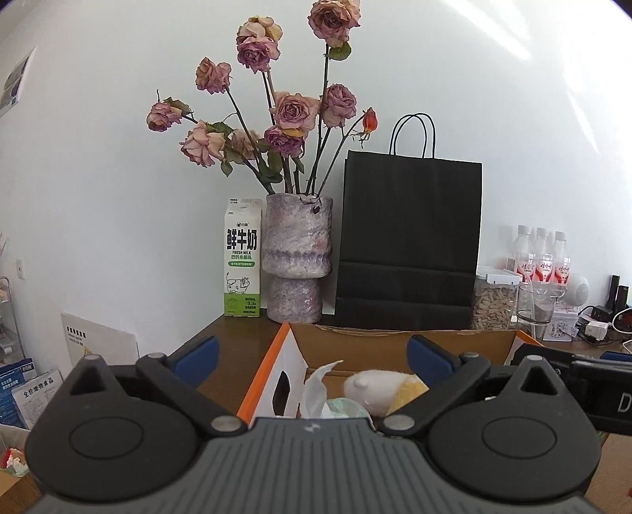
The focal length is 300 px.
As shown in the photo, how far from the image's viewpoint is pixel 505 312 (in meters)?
0.494

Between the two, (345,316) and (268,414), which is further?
(345,316)

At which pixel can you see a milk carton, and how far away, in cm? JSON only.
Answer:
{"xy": [242, 257], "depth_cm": 56.6}

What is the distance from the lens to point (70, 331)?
0.812 meters

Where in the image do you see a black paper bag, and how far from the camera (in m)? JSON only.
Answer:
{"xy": [409, 237], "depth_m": 0.505}

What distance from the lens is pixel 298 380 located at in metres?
0.327

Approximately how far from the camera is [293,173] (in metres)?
0.508

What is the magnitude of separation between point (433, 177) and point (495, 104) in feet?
1.026

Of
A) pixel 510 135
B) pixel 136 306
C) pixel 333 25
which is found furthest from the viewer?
pixel 136 306

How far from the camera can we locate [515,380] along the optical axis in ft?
0.226

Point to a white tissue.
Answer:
[316,390]

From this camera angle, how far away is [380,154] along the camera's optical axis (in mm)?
505

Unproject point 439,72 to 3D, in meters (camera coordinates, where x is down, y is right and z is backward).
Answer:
(-0.447, 0.294, -0.538)

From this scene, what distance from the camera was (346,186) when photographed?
514 millimetres

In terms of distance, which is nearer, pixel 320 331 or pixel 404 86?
pixel 320 331

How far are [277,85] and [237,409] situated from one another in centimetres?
65.1

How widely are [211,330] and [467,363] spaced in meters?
0.490

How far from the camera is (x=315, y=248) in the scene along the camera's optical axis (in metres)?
0.528

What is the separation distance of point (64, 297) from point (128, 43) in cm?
92.3

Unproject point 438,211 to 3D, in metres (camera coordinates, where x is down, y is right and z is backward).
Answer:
(-0.095, 0.223, -0.490)
